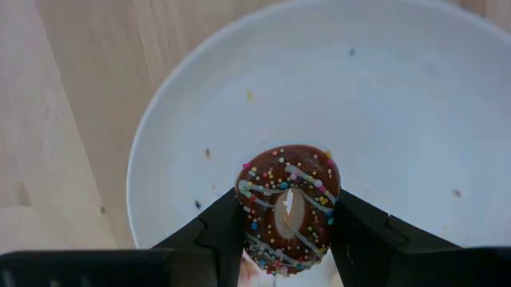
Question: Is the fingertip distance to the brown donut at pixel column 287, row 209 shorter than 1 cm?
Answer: no

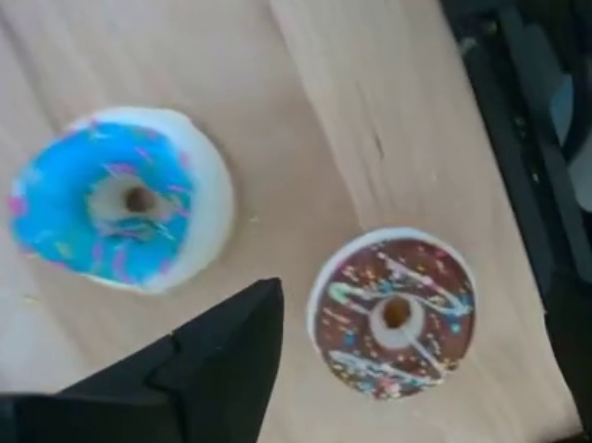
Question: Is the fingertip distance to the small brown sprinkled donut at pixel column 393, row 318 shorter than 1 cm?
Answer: no

